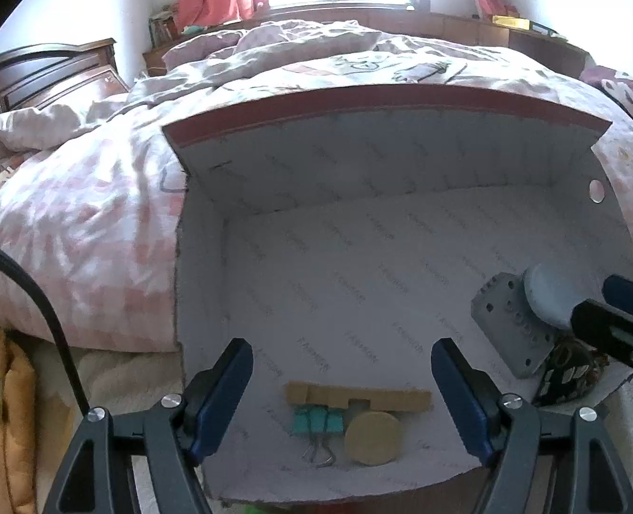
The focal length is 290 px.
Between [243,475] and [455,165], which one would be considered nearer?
[243,475]

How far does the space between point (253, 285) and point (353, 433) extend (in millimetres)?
101

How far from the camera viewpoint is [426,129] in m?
0.13

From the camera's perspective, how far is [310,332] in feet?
0.52

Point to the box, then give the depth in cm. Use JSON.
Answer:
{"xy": [334, 175], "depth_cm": 16.3}

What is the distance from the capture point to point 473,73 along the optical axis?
0.829ft

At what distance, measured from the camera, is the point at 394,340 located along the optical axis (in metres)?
0.15

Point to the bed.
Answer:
(74, 213)

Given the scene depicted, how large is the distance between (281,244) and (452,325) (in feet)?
0.38

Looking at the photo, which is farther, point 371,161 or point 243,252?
point 243,252

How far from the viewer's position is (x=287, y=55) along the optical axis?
1.157 ft

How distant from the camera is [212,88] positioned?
1.123ft

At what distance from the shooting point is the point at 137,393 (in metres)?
0.17

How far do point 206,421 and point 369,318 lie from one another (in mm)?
111

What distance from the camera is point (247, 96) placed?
0.822 feet

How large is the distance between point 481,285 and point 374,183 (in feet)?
0.31

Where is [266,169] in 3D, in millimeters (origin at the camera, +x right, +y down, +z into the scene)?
(-28, -47, 150)

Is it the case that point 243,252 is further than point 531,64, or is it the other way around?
point 531,64

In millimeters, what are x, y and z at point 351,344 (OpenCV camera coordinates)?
(19, 48, 154)
